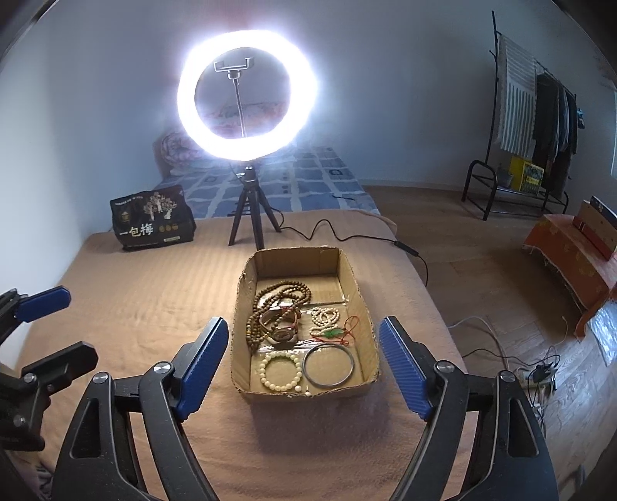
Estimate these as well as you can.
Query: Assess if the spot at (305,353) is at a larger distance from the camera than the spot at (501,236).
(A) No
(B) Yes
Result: A
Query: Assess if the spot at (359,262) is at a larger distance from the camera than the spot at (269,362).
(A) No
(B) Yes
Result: B
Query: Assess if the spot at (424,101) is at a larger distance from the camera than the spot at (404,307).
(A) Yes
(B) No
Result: A
